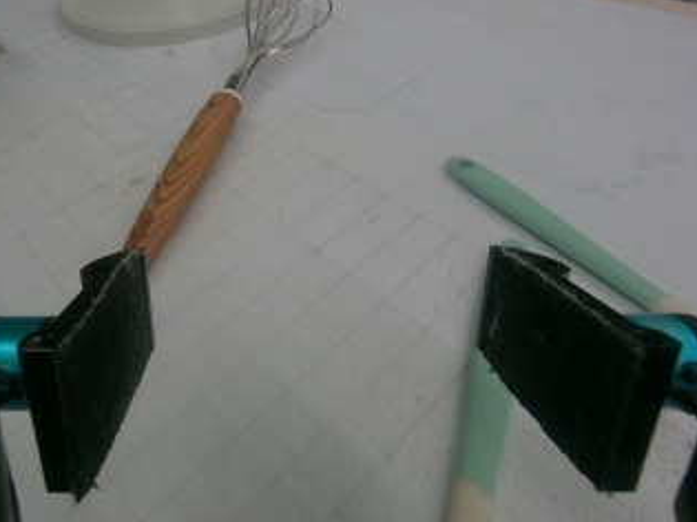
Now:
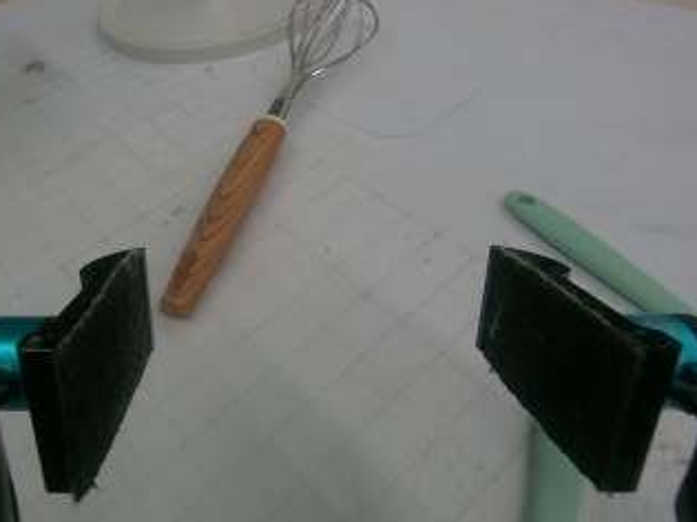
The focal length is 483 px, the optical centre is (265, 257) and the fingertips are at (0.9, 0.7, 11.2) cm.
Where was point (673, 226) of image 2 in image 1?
[599, 187]
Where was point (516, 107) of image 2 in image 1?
[459, 83]
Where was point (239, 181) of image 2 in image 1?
[195, 148]
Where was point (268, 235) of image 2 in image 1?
[224, 200]
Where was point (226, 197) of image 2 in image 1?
[182, 163]
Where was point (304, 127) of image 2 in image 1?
[260, 103]
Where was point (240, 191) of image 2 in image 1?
[195, 157]
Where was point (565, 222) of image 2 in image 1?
[501, 184]
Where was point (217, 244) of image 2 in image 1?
[173, 206]
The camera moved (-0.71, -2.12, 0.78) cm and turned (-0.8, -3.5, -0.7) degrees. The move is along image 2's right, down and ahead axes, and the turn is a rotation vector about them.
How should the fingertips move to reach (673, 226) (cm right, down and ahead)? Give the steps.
Match in image 1: (599, 187)
Lens distortion: small
With the camera's turn undone = (599, 187) rotated by (0.8, 3.5, 0.7) degrees = (646, 181)
Parallax in y = 181 − 226 = -45 px
Pixels from centre = 181 − 257 = -76 px
Depth = (focal length × move down − pixels from centre × move ahead) / parallax = (483 × (-2.12) − (-76) × 0.78) / (-45) = (-1023.96 − (-59.28)) / (-45) = -964.68 / (-45) = 21.4 cm
Right of the camera ≈ 18.3 cm
Down from the camera ≈ -1.4 cm
Offset = (right, down, depth) − fingertips = (18.3, -1.4, 21.4) − (0.9, 0.7, 11.2) = (17.4, -2.1, 10.2) cm
Between the fingers? no
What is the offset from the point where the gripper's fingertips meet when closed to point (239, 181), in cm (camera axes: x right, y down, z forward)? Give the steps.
Match in image 1: (195, 148)
Lens distortion: small
With the camera's turn undone = (195, 148) rotated by (0.8, 3.5, 0.7) degrees = (226, 141)
Parallax in y = 141 − 181 = -40 px
Pixels from centre = 141 − 257 = -116 px
Depth = (focal length × move down − pixels from centre × move ahead) / parallax = (483 × (-2.12) − (-116) × 0.78) / (-40) = (-1023.96 − (-90.48)) / (-40) = -933.48 / (-40) = 23.3 cm
Right of the camera = (x − centre x) × depth / focal length = (239 − 265) × 23.3 / 483 = -1.3 cm
Down from the camera = (y − centre y) × depth / focal length = (181 − 257) × 23.3 / 483 = -3.7 cm
Offset = (right, down, depth) − fingertips = (-1.3, -3.7, 23.3) − (0.9, 0.7, 11.2) = (-2.2, -4.4, 12.1) cm
Between the fingers? no
